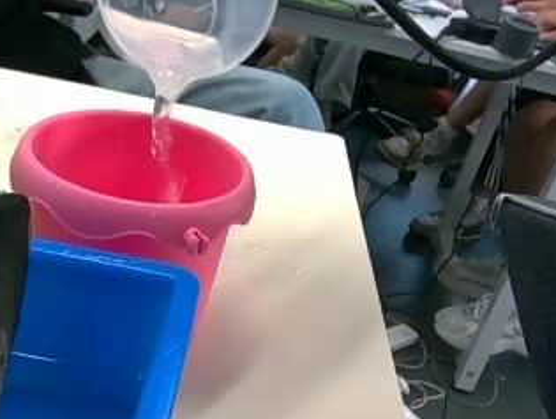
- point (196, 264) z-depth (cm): 29
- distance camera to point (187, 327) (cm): 23
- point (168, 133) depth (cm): 34
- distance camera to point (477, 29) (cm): 105
